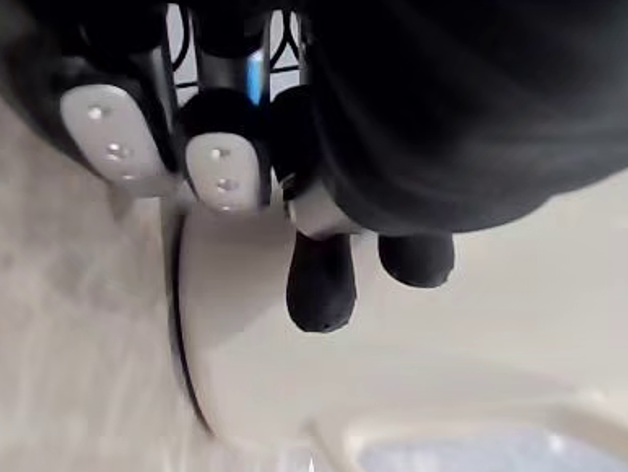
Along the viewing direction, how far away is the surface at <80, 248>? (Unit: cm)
11.0cm
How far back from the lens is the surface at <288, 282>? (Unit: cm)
12.0cm
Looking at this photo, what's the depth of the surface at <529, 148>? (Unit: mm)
61mm
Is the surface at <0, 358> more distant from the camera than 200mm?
No
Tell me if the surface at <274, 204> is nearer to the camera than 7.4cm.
No
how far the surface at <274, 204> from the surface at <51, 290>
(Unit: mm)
68mm
